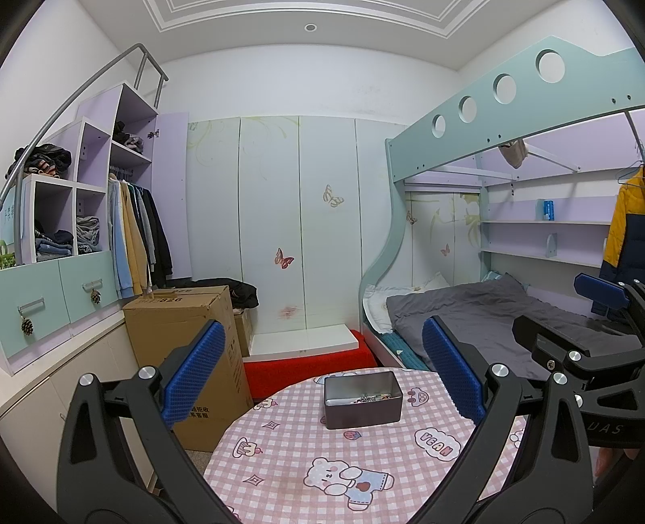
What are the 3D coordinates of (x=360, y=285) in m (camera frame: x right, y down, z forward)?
(0.249, 0.250, 1.657)

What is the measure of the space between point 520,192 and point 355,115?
1.356 meters

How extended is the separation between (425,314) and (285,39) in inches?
85.77

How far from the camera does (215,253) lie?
4.856 ft

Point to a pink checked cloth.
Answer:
(298, 463)

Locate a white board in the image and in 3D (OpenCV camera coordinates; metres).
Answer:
(305, 355), at (-0.102, 0.604, 1.312)

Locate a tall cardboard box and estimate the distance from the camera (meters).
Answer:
[165, 329], 0.785 meters

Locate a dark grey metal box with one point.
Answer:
(363,400)

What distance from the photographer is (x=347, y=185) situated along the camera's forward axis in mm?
1600

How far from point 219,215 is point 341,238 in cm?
79.7

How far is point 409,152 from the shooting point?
1335 mm

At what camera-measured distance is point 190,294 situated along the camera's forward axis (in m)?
0.962

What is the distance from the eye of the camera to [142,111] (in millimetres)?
1092

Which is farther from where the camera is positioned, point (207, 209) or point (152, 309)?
point (207, 209)

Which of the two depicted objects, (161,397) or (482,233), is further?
(482,233)

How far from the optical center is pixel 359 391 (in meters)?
0.463

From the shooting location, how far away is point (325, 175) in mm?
1572

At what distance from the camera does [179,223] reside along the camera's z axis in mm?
1359

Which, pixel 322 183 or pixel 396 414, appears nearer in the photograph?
pixel 396 414

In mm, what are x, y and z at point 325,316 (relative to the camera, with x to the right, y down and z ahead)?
(13, 457, 1643)

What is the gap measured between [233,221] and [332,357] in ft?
3.300
